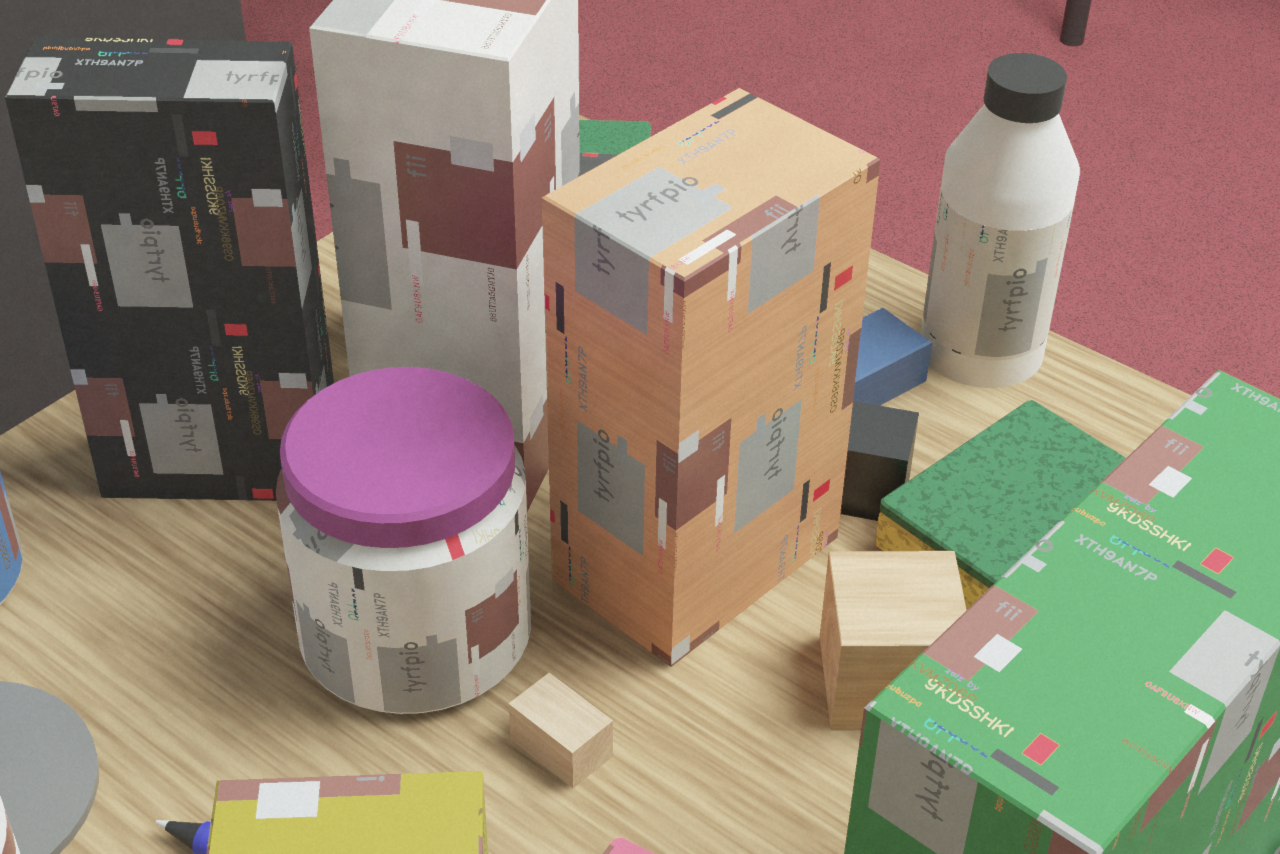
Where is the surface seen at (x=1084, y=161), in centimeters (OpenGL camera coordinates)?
(47.4, 28.3, -202.9)

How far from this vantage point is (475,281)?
0.665m

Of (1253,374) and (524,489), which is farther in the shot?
(1253,374)

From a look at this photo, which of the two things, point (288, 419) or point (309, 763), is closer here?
point (309, 763)

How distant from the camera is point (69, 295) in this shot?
672 mm

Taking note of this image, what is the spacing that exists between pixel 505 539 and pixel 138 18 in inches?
21.94

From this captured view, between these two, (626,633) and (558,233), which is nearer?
(558,233)

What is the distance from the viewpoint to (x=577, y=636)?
2.255ft

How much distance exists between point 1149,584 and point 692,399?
0.195 m

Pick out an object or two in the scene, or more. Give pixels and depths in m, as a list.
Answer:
- box (176, 254): 0.660 m

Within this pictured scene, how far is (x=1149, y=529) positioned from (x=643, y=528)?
228 millimetres

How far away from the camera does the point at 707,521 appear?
0.644 meters

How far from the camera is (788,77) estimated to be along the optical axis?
2150 mm

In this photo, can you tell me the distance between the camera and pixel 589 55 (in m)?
2.181

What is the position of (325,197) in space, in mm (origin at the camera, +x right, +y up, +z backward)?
(-324, 237, -1961)

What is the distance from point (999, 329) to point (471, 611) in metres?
0.268

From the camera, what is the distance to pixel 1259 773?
0.480m

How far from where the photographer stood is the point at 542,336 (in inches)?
27.76
